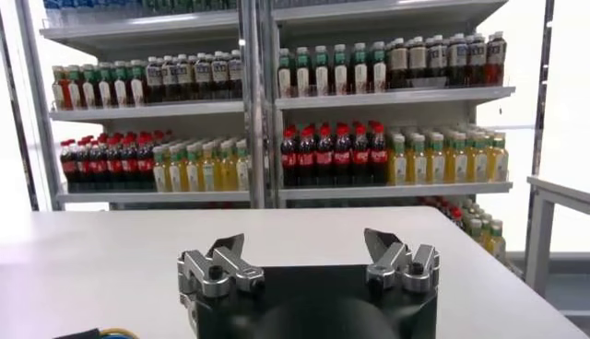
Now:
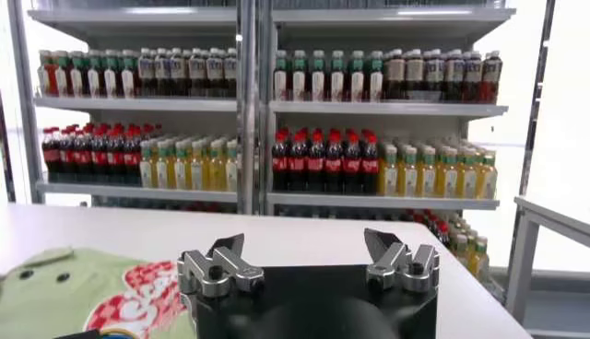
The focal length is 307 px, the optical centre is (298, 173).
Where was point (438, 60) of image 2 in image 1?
[441, 46]
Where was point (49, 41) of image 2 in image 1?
[60, 58]
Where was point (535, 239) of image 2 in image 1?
[551, 219]
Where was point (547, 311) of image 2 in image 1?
[570, 294]
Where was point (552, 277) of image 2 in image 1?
[574, 259]
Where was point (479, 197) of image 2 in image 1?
[491, 180]
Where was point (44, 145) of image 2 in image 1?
[62, 157]
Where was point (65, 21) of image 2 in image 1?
[75, 37]
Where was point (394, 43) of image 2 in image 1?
[395, 33]
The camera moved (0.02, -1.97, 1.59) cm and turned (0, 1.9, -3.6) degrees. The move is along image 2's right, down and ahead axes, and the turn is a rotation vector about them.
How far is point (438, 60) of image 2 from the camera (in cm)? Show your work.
Match in image 1: (441, 46)
Lens distortion: small
Corrected for the turn = (441, 46) rotated by (0, -1.9, 3.6) degrees = (436, 57)
Shift in y = 57 - 60 = -3 px, too small to triangulate
Depth ≈ 111.6 cm
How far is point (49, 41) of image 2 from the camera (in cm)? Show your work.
Match in image 1: (60, 58)
Lens distortion: small
Corrected for the turn = (60, 58) rotated by (0, -1.9, 3.6) degrees = (51, 40)
Shift in x = 51 - 49 = 2 px, too small to triangulate
Depth ≈ 181.6 cm
